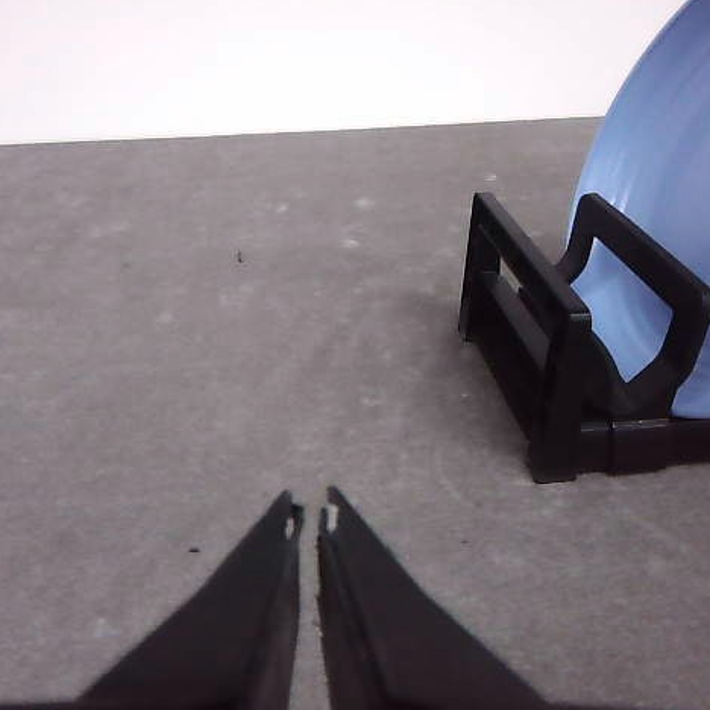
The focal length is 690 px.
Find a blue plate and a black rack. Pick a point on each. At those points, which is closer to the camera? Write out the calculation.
Blue plate: pixel (681, 155), depth ~ 33.9 cm
Black rack: pixel (587, 420), depth ~ 27.8 cm
Comparison: 27.8 < 33.9
Answer: black rack
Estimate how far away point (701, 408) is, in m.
0.267
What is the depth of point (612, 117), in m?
0.366
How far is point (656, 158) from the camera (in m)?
0.352
